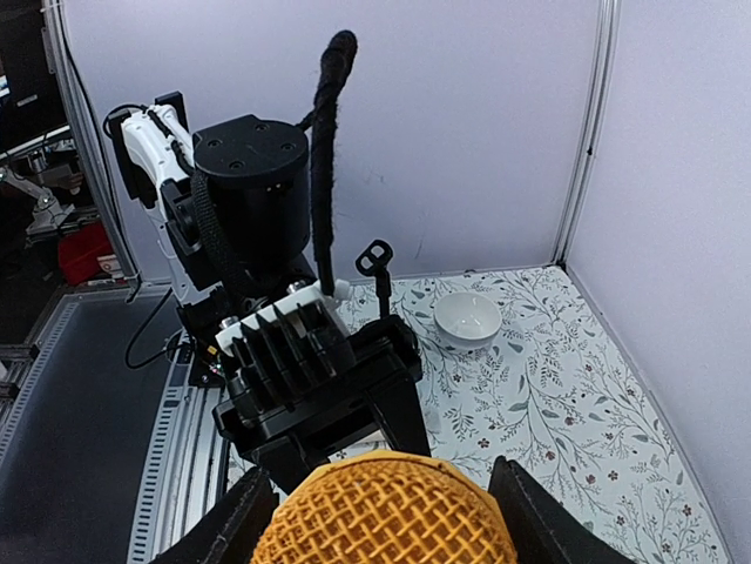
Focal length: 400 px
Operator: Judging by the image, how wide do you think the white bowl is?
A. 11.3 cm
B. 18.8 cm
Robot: A.
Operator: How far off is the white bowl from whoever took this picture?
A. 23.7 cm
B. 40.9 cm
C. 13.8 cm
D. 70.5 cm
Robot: D.
